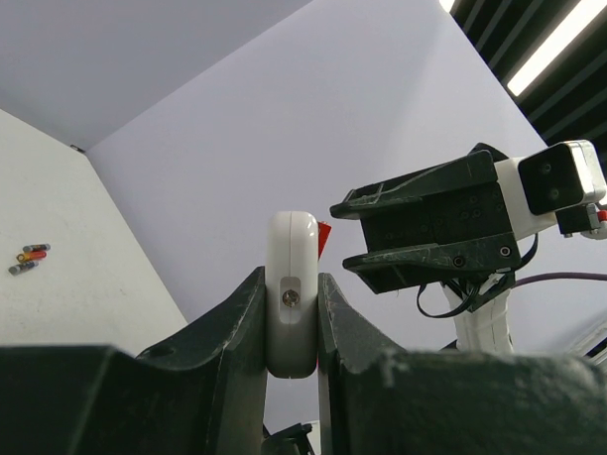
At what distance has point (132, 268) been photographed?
0.75m

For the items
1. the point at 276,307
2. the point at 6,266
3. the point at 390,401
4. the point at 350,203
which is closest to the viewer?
the point at 390,401

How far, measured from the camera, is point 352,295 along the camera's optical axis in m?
0.83

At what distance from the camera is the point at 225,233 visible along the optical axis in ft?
2.89

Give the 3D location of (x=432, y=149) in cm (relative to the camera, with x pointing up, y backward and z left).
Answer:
(17.7, -88.3, -29.4)

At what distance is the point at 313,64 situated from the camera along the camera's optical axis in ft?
3.07

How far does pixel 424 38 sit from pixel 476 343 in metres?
0.76

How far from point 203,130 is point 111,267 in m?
0.41

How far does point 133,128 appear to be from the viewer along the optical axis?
94.9cm

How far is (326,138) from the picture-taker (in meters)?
0.90

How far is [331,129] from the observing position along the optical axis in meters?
0.91

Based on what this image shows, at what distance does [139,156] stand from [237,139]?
0.791ft

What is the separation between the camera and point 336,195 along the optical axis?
87.5cm

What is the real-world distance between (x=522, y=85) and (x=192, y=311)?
2.26m

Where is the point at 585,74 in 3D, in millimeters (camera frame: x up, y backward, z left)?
(744, -1877, -1375)

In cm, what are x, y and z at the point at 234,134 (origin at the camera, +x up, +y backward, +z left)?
(21.9, -92.3, 16.2)

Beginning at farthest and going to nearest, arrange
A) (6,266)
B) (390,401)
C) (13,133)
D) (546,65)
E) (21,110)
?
(546,65)
(21,110)
(13,133)
(6,266)
(390,401)

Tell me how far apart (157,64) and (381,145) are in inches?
20.66

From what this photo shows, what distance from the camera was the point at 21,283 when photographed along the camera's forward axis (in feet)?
1.48

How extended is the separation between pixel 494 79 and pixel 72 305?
95.8cm

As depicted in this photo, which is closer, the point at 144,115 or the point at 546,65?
the point at 144,115

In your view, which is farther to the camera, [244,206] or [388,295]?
[244,206]

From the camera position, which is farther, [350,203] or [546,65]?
[546,65]
